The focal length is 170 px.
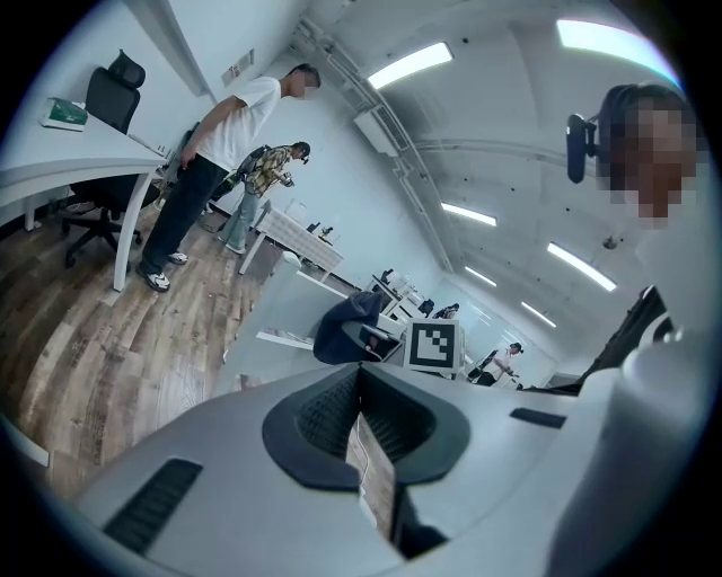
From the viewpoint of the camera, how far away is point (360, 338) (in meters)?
0.249

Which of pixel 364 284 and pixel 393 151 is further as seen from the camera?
pixel 364 284

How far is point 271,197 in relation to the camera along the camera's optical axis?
2.657 meters

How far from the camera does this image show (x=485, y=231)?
12.535 ft

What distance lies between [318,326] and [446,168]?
4181mm

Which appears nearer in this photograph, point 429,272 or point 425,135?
point 425,135

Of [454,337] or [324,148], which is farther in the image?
[324,148]

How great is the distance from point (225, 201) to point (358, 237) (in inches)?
111.13

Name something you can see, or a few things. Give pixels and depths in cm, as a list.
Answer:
- cloth (342, 329): 27.6 cm

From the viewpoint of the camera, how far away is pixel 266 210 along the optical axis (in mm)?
2034

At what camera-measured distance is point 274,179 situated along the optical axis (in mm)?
1671

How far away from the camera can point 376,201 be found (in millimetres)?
3700

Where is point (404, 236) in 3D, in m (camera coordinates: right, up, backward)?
(1.301, 1.339, -4.662)

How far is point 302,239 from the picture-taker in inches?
66.59

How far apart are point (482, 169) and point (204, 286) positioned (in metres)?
4.254

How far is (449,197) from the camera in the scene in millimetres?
3787

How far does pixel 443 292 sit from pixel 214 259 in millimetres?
6210

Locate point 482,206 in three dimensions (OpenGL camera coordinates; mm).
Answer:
(2816, 1742, -3193)
